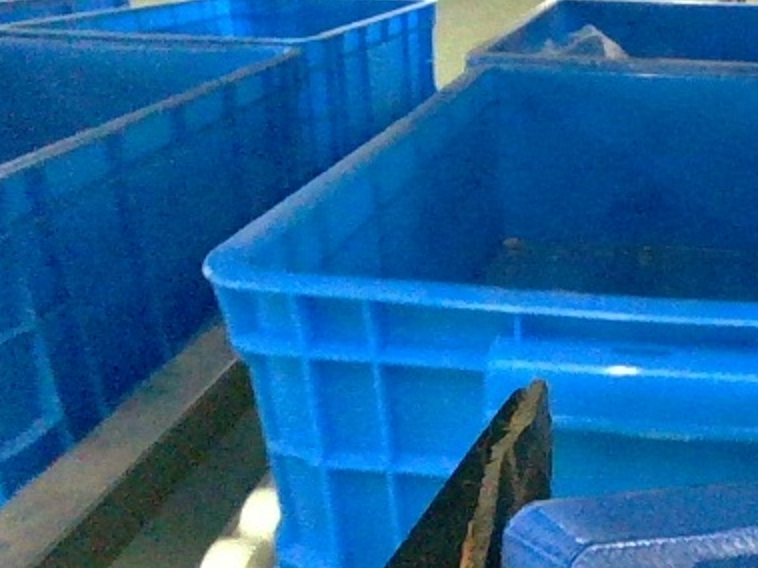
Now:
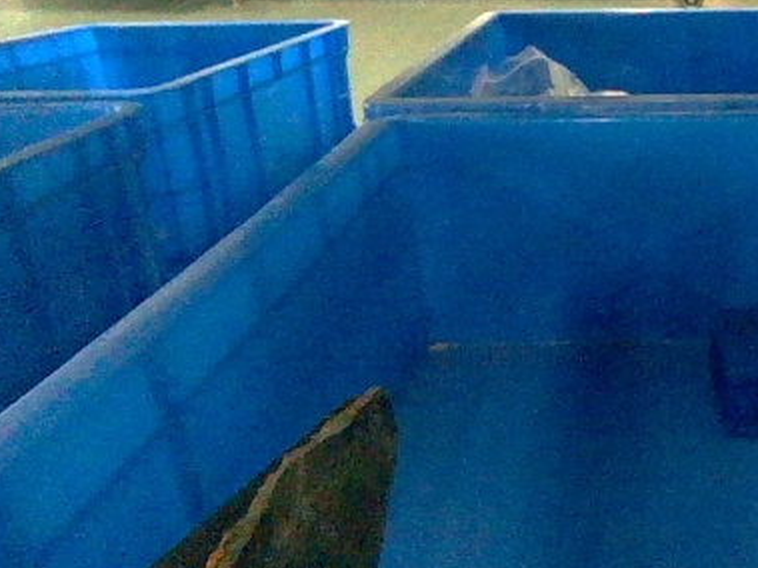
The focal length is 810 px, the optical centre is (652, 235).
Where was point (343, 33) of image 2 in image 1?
[431, 9]
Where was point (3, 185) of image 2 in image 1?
[225, 93]
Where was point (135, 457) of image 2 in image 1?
[363, 226]
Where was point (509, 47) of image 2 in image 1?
[570, 25]
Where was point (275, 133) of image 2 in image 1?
[380, 84]
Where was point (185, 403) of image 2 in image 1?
[382, 207]
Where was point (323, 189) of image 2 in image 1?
[449, 103]
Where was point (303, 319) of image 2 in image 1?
[435, 185]
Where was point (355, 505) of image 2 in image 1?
on the gripper
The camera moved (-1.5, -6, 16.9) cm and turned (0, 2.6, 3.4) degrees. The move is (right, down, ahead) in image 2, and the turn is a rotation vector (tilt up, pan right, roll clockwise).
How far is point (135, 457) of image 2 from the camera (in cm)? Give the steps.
Match in image 1: (363, 226)
Lens distortion: small
Corrected for the turn = (363, 226) rotated by (0, -2.6, -3.4) degrees = (321, 244)
Shift in y = 244 − 457 = -213 px
Pixels from centre = 244 − 235 = 9 px
Depth = (focal length × move down − pixels from centre × move ahead) / shift = (810 × (-6) − 9 × 16.9) / (-213) = (-4860 − 152.1) / (-213) = -5012.1 / (-213) = 23.5 cm
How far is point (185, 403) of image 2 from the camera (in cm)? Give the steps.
Match in image 1: (382, 207)
Lens distortion: small
Corrected for the turn = (382, 207) rotated by (0, -2.6, -3.4) degrees = (339, 224)
Shift in y = 224 − 403 = -179 px
Pixels from centre = 224 − 235 = -11 px
Depth = (focal length × move down − pixels from centre × move ahead) / shift = (810 × (-6) − (-11) × 16.9) / (-179) = (-4860 − (-185.9)) / (-179) = -4674.1 / (-179) = 26.1 cm
